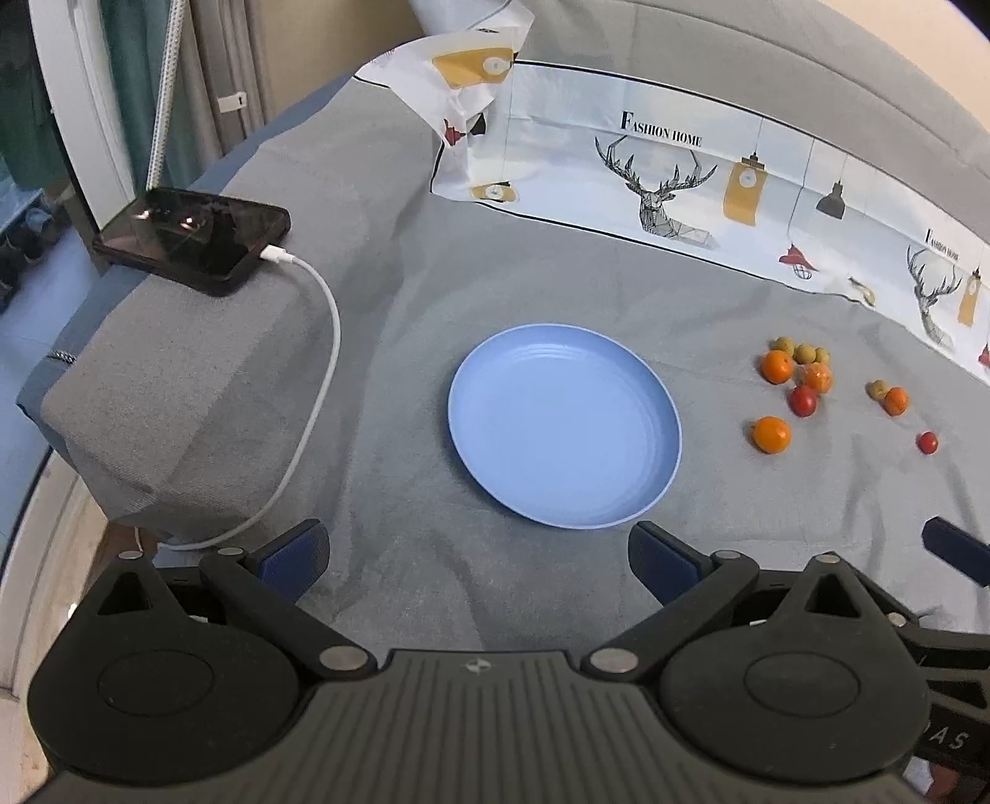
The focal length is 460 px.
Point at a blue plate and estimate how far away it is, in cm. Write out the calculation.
Pixel: (562, 422)
Endpoints: (456, 372), (672, 479)
Size in pixels = √((672 − 456)² + (479 − 372)²) = 241 px
True size ≈ 19.6 cm
Depth = focal length × true size ÷ size in pixels = 460 × 19.6 ÷ 241 = 37.4 cm
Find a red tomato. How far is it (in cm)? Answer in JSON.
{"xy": [802, 400], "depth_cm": 40.9}
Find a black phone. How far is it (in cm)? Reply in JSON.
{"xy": [204, 241], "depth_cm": 23.7}
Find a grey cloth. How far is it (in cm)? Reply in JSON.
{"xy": [201, 389], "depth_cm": 21.0}
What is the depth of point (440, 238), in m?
0.503
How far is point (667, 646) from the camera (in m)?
0.062
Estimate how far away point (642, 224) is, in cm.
57.1
